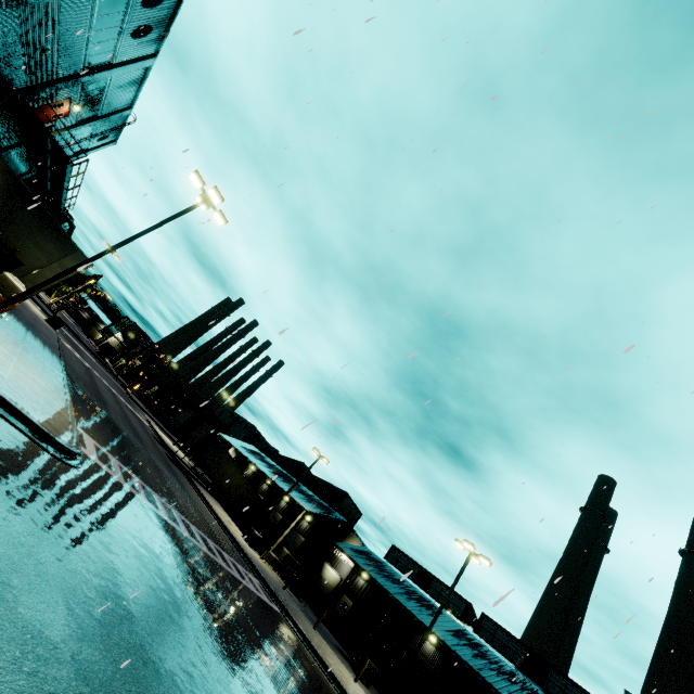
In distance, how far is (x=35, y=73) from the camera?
16500 mm

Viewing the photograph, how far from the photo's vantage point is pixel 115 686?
4891 millimetres

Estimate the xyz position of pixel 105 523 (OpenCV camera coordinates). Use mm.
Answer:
(-6307, 4606, 9070)

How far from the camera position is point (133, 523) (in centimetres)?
1088

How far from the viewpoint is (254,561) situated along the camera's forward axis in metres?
24.5

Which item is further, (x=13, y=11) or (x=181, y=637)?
(x=13, y=11)

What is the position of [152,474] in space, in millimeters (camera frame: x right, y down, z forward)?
(-11219, 7344, 20000)

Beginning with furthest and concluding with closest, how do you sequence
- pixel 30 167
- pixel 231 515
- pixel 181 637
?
pixel 231 515
pixel 30 167
pixel 181 637

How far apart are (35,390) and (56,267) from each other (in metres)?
10.1

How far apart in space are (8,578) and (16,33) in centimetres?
1940

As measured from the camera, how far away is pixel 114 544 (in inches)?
334

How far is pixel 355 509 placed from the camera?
43.8 m

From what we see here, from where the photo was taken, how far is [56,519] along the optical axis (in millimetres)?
7145

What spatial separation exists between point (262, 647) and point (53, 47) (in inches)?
1017

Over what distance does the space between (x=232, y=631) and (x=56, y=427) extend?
27.3 ft

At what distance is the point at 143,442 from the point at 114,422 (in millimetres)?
4860

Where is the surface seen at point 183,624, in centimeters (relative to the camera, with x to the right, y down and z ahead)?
(-387, 657, 823)

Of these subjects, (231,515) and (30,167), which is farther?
(231,515)

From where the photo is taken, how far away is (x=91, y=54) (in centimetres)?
1762

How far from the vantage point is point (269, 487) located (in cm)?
4759

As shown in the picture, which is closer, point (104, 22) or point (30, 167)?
point (104, 22)

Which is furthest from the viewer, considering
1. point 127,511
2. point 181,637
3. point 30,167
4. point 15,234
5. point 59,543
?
point 30,167

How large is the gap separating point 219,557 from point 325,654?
832cm
